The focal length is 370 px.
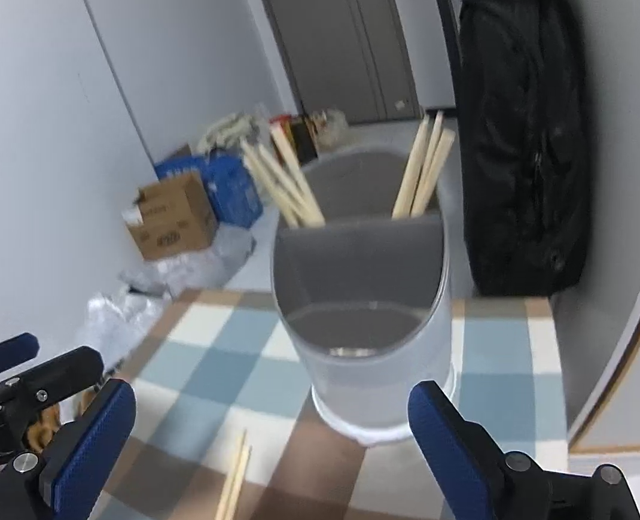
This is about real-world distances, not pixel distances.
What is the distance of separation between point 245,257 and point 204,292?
818 millimetres

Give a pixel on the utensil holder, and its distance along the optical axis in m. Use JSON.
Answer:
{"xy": [372, 321], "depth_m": 0.203}

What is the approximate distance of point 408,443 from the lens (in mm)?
236

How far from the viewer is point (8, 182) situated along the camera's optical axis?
28.44 inches

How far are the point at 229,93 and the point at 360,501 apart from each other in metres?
1.949

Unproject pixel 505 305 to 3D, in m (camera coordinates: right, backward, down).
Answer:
(0.179, -0.320, 0.041)

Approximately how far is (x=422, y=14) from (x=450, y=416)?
7.695ft

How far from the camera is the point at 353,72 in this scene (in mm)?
2162

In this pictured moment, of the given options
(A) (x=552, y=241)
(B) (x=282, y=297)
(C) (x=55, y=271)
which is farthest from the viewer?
(C) (x=55, y=271)

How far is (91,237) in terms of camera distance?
1.006 metres

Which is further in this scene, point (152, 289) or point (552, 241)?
point (152, 289)

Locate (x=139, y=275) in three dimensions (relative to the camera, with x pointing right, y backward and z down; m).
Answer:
(-0.591, -1.106, 0.047)

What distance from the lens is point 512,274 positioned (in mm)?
419

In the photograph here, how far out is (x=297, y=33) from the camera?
2.073 meters

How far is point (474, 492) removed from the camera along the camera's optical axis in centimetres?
6.5

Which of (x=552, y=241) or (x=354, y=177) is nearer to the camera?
(x=354, y=177)

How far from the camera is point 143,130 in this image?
1.230 metres

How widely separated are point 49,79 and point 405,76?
76.74 inches
